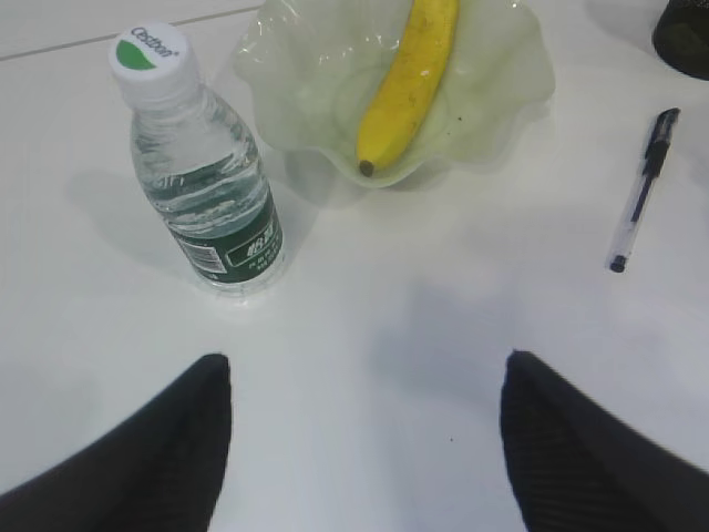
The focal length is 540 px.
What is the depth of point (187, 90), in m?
0.215
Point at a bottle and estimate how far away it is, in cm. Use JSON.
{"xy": [205, 188], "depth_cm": 25.3}
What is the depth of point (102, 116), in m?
0.428
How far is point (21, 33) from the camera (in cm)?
47.6
